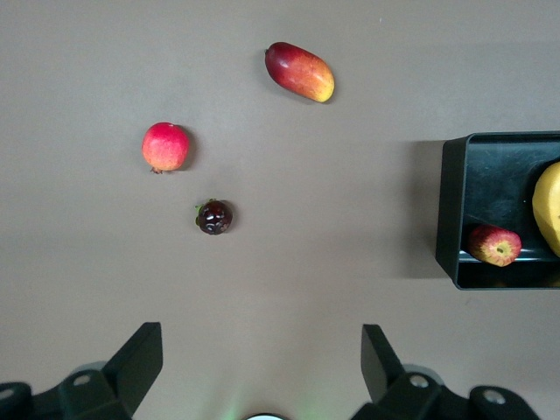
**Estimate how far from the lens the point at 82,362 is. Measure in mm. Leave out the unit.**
703

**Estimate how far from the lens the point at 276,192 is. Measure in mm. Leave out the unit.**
611

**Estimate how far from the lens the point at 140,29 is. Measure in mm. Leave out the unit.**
564

